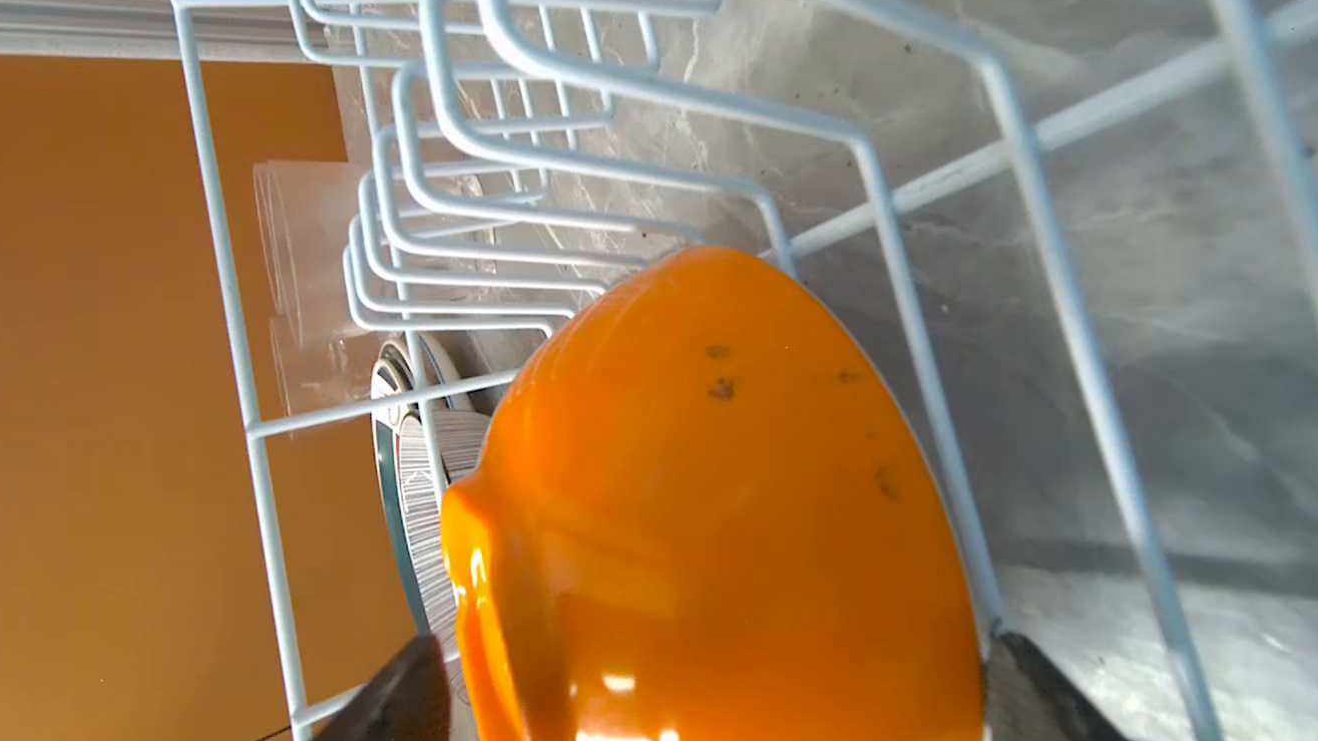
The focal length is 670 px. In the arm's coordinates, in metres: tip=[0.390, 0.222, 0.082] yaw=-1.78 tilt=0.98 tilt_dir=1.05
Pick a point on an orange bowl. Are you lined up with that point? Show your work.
Orange bowl: pixel (720, 625)
Spot straight below the gripper: (707, 669)
Error right in the image ≈ 0.006 m
Error up in the image ≈ 0.010 m
Image right, in the arm's axes = (cos(yaw), sin(yaw)) = (cos(-1.78), sin(-1.78)) = (-0.208, -0.978)
Image up, in the arm's axes = (-sin(yaw), cos(yaw)) = (0.978, -0.208)
Move = error right · image right + error up · image up = 0.006 · (-0.208, -0.978) + 0.010 · (0.978, -0.208) = (0.009, -0.008) m
Target = tip + move = (0.390, 0.222) + (0.009, -0.008) = (0.399, 0.214) m
Distance to move = √(0.009² + (-0.008)²) = 0.012 m
Lined up (within 0.02 m)? 0.012 < 0.02, so yes
